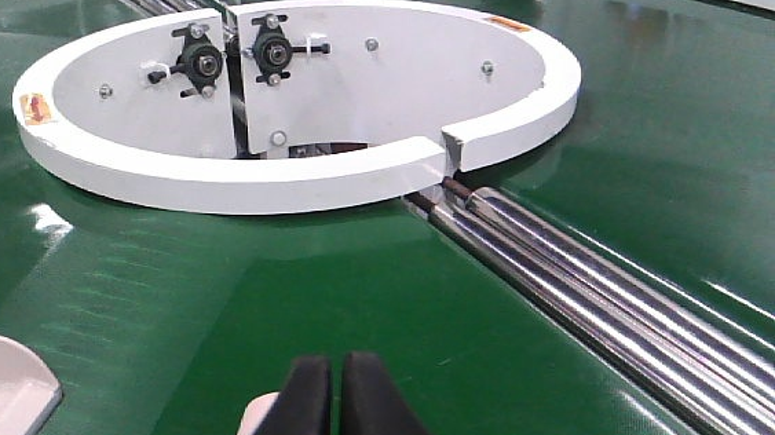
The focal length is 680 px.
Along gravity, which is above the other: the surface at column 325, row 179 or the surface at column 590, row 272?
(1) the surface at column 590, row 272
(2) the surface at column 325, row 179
2
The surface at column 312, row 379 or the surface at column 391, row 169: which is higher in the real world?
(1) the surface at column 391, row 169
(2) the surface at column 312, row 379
2
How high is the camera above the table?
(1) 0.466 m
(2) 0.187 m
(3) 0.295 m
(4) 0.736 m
3
